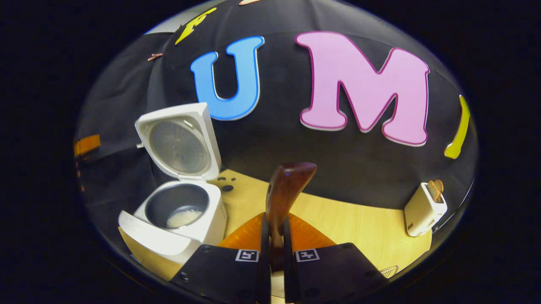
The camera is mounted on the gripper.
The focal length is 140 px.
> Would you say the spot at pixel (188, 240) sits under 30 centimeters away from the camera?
yes
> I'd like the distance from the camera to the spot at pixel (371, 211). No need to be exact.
about 36 centimeters
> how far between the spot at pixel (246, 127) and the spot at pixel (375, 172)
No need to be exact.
about 43 centimeters
